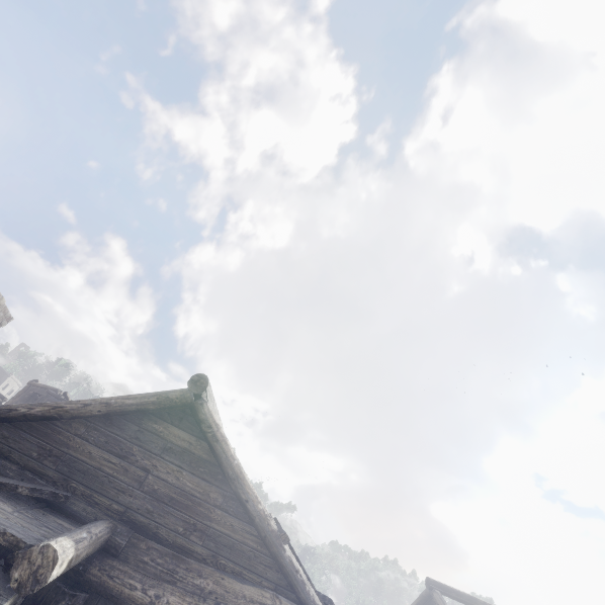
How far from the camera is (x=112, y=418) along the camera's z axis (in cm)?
653

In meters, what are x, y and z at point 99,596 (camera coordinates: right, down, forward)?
(-3.16, 4.60, 5.07)

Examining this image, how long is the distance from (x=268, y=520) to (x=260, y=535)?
0.27 metres

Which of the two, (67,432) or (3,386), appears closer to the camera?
(67,432)

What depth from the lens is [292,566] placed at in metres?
5.88

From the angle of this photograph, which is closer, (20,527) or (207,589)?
(20,527)

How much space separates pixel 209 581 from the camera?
18.0 feet

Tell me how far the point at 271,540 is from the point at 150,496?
2.39m

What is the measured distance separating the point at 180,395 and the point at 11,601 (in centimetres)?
363

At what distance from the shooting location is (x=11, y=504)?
15.8 ft

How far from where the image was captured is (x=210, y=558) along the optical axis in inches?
226

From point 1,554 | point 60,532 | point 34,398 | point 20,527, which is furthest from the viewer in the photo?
point 34,398

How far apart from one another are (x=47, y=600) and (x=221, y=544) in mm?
2502

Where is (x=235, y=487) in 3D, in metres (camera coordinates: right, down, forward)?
(-1.31, 3.61, 6.29)

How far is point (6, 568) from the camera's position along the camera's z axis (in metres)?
3.59

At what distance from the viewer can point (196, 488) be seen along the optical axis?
20.4 feet

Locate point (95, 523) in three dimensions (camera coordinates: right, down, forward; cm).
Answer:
(-319, 343, 502)

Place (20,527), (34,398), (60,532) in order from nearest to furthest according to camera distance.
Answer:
(20,527)
(60,532)
(34,398)

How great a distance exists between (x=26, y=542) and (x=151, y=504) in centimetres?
238

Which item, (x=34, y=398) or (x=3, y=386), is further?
(x=3, y=386)

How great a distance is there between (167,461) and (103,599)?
202cm

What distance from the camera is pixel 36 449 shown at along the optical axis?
6017 mm

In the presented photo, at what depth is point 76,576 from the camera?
509 cm
